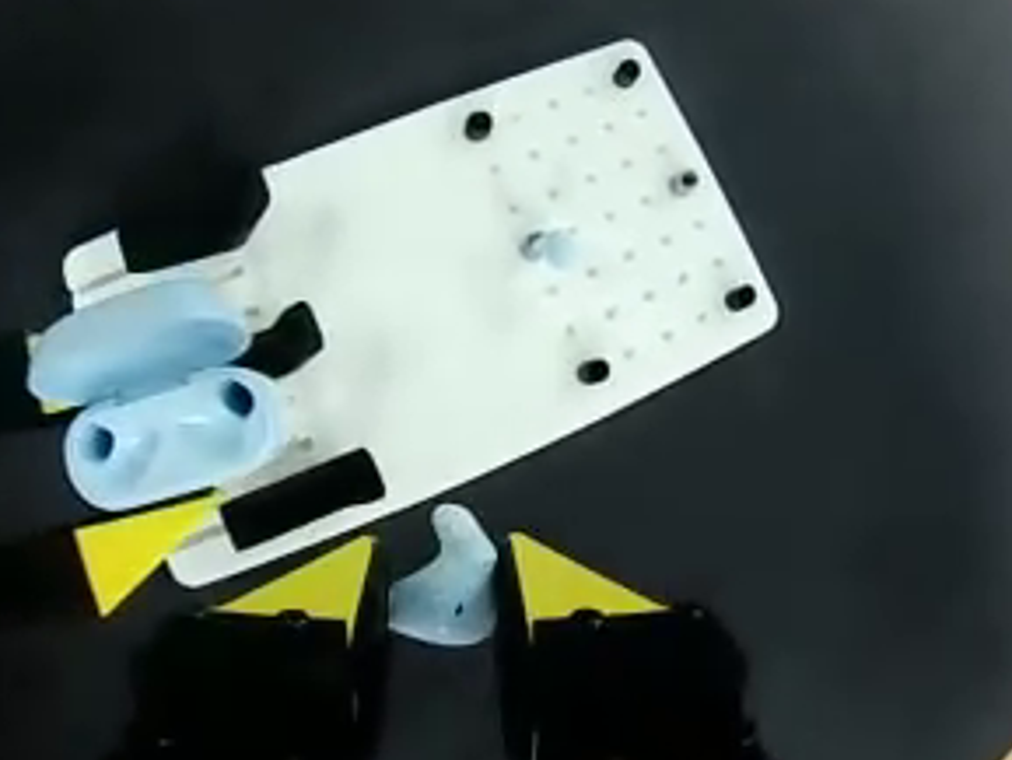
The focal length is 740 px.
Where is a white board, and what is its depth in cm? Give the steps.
Pixel: (460, 337)
Opposite edges: (360, 133), (487, 470)
Apparent size = √((487 − 360)² + (470 − 133)²) = 360 px
True size ≈ 15.8 cm
Depth = focal length × true size / apparent size = 740 × 15.8 / 360 = 32.5 cm
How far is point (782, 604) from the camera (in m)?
0.308
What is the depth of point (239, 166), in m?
0.325
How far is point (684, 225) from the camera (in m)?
0.336
